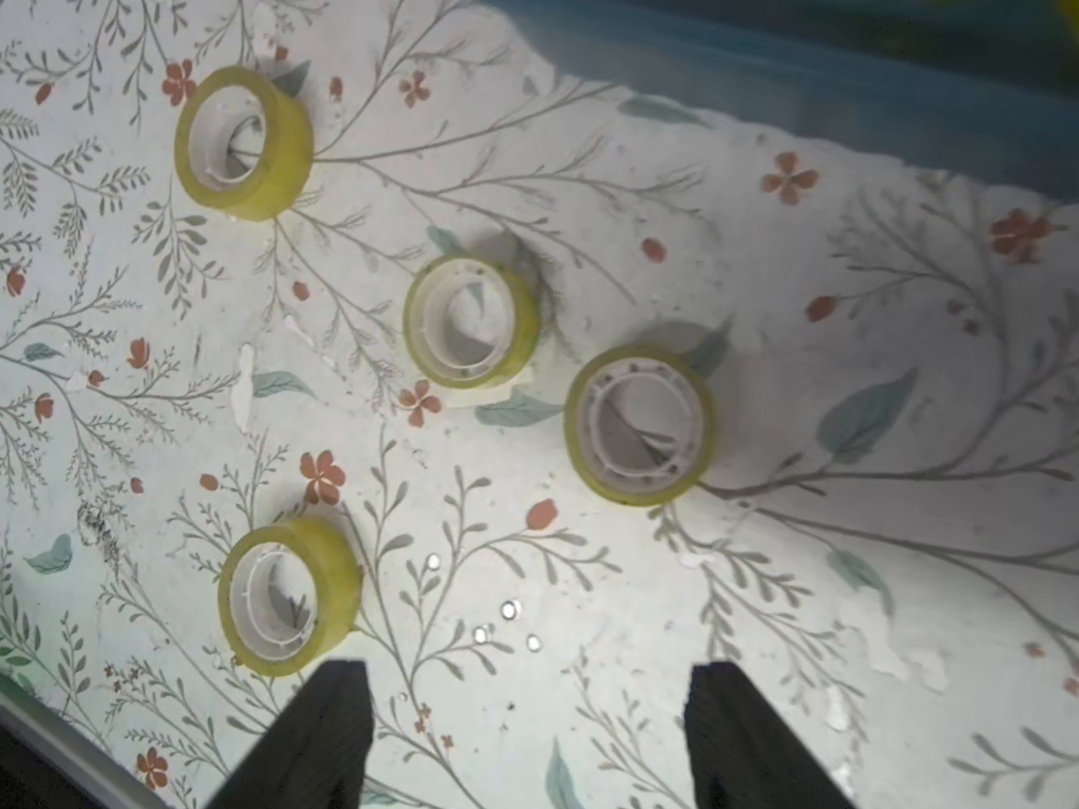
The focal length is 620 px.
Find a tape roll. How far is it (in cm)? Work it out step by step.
Position in the image: (266, 143)
Edge pixels: (179, 121), (310, 167)
Span in pixels = √((310 - 179)² + (167 - 121)²) = 139 px
Actual span ≈ 5.2 cm
Distance = focal length × actual span / span in pixels = 620 × 5.2 / 139 = 23.2 cm
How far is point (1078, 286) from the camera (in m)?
0.16
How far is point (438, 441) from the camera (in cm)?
21.0
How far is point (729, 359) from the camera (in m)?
0.18
